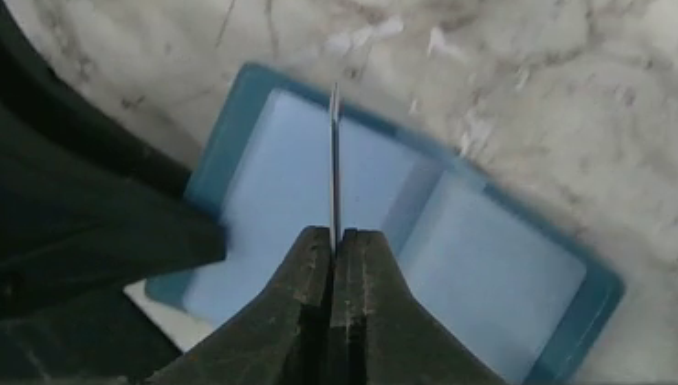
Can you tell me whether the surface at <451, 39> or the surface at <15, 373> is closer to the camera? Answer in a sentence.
Of the surface at <15, 373> and the surface at <451, 39>, the one nearer the lens is the surface at <451, 39>.
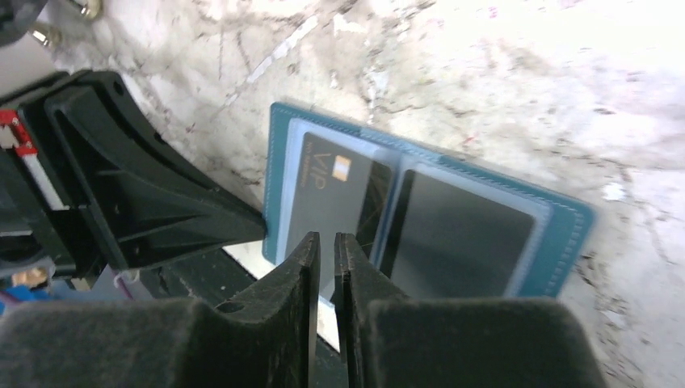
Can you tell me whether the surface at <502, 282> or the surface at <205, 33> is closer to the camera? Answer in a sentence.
Of the surface at <205, 33> and the surface at <502, 282>, the one nearer the lens is the surface at <502, 282>.
